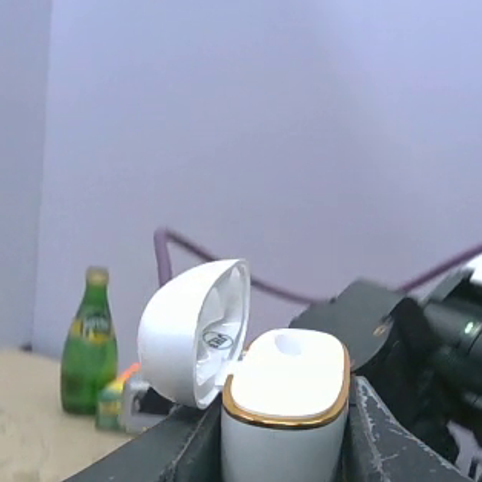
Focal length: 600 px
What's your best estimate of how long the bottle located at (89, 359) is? Approx. 18.4 centimeters.
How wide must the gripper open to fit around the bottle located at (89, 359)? Approx. 5.8 centimeters.
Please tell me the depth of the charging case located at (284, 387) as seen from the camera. Approx. 11.0 centimeters.
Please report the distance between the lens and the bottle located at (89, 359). Approx. 73.7 centimeters.
